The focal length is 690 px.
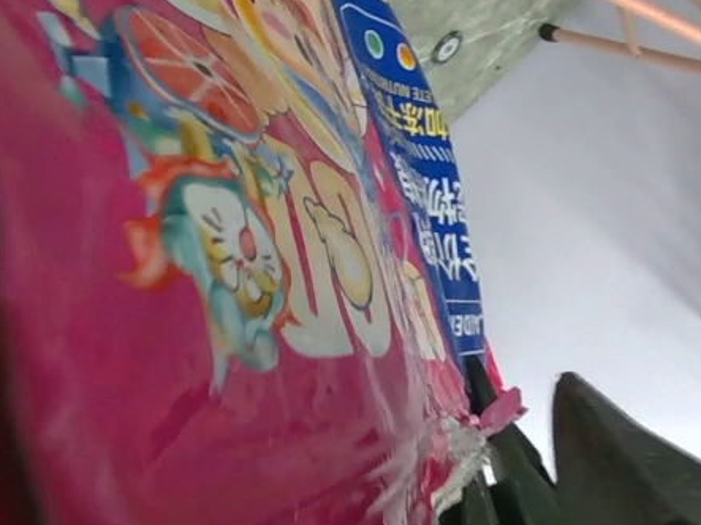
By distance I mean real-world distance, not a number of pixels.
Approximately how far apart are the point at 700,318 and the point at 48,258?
82.0 cm

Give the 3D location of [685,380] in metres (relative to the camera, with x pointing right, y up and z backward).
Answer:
(0.396, -0.139, -0.752)

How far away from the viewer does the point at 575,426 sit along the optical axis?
11.2 centimetres

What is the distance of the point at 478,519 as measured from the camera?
0.808ft

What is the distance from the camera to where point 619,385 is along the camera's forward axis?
773mm

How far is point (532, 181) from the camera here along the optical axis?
2.753 ft

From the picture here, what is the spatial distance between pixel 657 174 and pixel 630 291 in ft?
0.490

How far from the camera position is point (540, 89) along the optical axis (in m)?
0.855

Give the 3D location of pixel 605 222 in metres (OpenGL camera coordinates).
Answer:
(0.313, 0.050, -0.807)

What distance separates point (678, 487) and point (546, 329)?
758mm

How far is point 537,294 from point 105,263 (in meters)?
0.778

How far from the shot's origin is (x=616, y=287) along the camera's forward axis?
2.597 ft

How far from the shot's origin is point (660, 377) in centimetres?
76.1

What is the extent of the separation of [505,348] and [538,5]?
0.397 m

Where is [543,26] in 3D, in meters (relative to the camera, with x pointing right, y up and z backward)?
(0.228, 0.279, -0.793)

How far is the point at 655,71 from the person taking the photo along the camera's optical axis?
81.9 cm

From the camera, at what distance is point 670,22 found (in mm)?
513
